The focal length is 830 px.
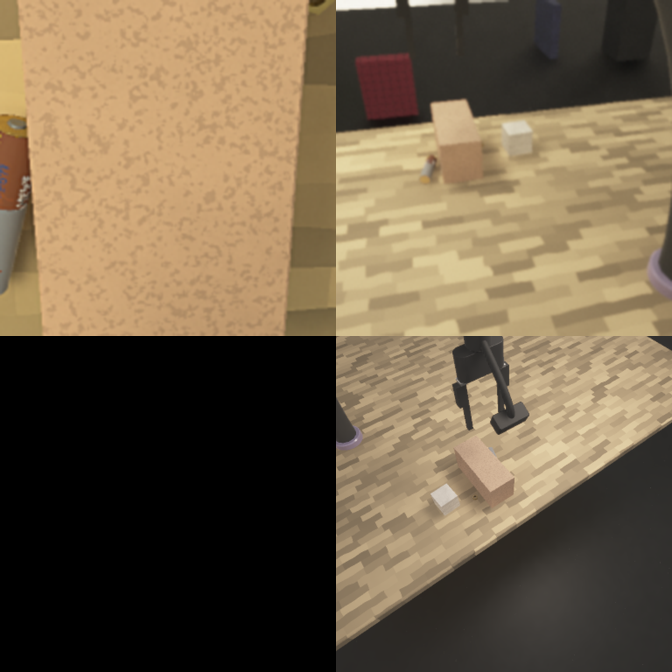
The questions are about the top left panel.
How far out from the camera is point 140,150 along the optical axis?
229 millimetres

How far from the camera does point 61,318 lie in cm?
25.1

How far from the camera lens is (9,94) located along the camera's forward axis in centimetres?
31.1

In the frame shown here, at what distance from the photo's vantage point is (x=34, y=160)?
0.753 feet

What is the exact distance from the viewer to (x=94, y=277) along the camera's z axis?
0.805ft

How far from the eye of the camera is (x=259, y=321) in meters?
0.254

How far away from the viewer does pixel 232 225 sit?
24.0cm
